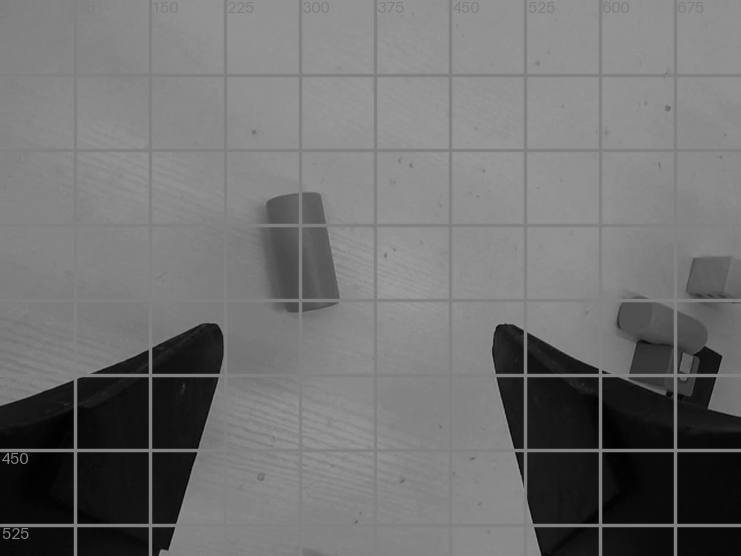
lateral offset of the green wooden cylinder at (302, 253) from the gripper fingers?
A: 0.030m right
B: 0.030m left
B: 0.030m left
